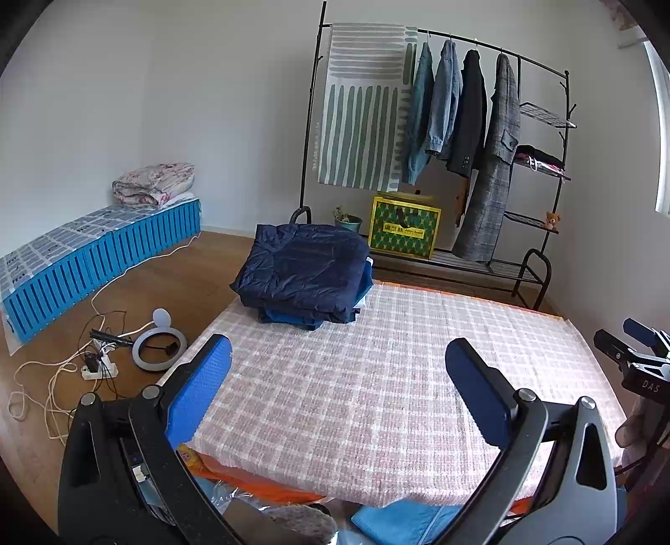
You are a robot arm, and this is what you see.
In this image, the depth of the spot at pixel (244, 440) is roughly 34.3 centimeters.
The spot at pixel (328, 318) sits 55.6 centimeters from the camera.
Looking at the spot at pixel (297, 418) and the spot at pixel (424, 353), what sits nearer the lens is the spot at pixel (297, 418).
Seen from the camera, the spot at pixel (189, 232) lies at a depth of 195.4 centimeters.
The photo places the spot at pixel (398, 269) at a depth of 166.4 centimeters.
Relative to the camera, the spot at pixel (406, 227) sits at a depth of 125.5 centimeters.
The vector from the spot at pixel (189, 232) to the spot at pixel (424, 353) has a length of 209.0 centimeters.
